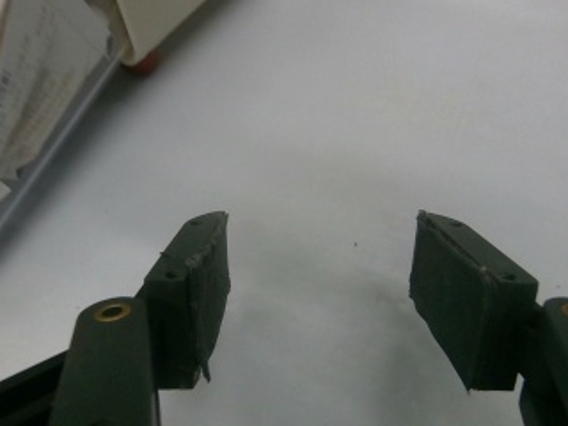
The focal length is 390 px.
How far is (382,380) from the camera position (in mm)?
104

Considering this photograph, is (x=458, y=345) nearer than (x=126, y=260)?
Yes

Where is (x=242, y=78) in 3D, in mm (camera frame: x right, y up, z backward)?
(-18, 58, -168)

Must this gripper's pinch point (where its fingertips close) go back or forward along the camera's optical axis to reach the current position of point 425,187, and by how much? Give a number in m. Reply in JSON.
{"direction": "forward", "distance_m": 0.025}

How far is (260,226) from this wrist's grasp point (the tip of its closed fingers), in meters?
0.024

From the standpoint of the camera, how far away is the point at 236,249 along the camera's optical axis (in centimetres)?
12.4

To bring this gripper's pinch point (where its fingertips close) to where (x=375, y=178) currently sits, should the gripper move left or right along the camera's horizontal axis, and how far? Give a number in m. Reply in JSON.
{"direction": "right", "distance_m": 0.024}

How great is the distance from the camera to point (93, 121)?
0.503 ft

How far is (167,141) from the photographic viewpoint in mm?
149

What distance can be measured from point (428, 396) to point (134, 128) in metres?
0.137

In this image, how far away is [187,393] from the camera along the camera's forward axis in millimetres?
102

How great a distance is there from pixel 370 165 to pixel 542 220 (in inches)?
2.41

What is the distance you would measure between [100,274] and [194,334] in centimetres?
6.6

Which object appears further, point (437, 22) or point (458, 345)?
point (437, 22)

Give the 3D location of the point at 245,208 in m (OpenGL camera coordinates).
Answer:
(-0.013, 0.002, -0.133)

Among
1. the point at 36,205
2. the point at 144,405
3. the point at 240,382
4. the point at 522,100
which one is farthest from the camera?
the point at 522,100

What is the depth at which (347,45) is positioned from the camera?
18.2 cm

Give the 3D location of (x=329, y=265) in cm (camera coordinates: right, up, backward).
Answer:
(1.4, -1.6, -12.1)

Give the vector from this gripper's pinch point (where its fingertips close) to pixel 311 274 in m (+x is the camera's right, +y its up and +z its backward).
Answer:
(-0.001, -0.012, -0.007)

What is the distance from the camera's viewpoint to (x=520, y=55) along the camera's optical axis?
180 mm

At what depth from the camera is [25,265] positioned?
12.1cm

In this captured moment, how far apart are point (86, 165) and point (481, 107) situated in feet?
0.522

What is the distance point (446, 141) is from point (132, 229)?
4.75 inches

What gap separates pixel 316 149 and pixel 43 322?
10.6 centimetres

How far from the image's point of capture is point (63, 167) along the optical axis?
0.463ft

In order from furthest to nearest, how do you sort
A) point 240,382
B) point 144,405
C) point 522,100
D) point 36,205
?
point 522,100 > point 36,205 > point 240,382 > point 144,405

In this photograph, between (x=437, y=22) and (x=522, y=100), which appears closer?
(x=522, y=100)
